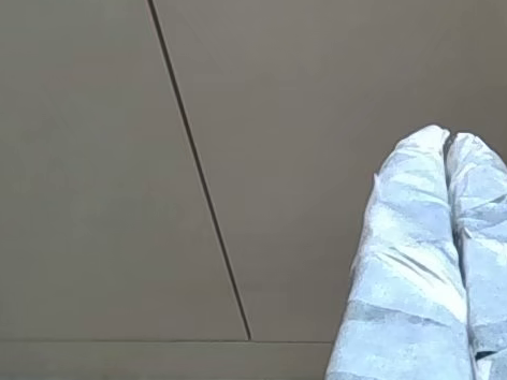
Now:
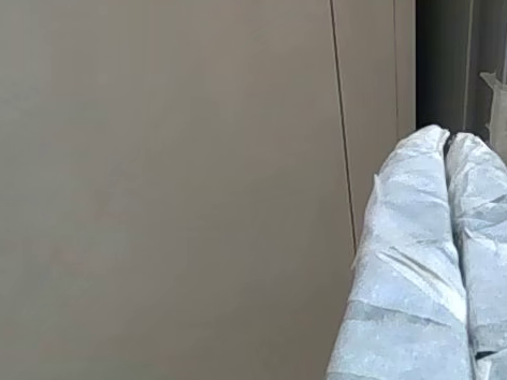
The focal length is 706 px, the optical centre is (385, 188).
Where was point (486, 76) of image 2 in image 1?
out of view
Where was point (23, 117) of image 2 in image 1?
out of view
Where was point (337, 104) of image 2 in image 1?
out of view
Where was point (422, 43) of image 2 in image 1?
out of view
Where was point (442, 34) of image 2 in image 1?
out of view
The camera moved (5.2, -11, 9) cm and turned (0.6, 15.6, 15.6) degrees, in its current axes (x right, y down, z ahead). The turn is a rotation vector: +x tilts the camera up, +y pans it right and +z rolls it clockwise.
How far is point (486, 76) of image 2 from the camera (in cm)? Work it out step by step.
Same point in image 1: out of view, so can't triangulate
Estimated depth ≈ 52.3 cm
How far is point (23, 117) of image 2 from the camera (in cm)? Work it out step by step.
Same point in image 1: out of view, so can't triangulate
Estimated depth ≈ 46.6 cm
